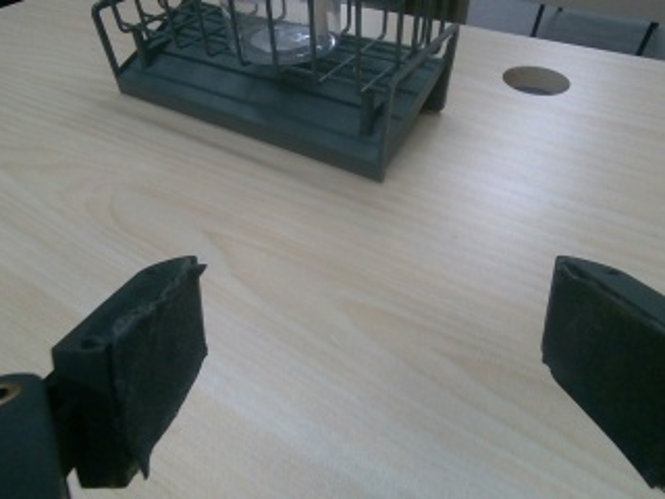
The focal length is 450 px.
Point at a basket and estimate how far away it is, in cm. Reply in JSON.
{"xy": [308, 98], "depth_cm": 28.9}
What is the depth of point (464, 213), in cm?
24.6
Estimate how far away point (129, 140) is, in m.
0.30
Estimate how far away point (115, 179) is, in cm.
27.4
